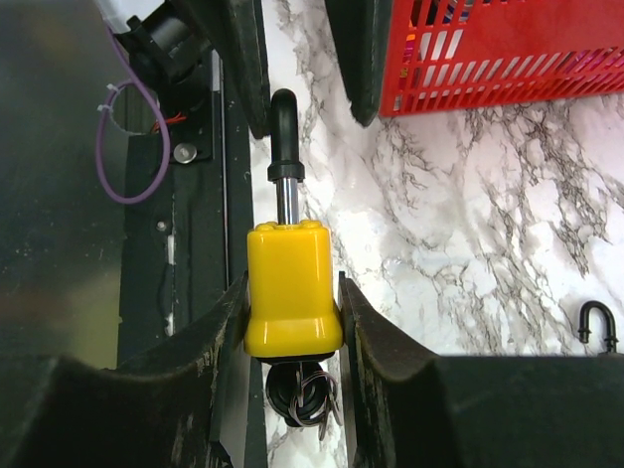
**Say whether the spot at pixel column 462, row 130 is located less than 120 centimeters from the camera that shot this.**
yes

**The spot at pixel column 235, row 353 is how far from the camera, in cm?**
roughly 10.4 centimeters

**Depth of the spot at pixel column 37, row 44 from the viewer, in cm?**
roughly 58.1 centimeters

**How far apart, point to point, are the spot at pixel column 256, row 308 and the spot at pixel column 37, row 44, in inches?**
roughly 27.2 inches

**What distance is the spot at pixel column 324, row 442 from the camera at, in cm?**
roughly 39.7 centimeters

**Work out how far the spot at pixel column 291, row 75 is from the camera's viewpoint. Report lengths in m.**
roughly 0.549 meters

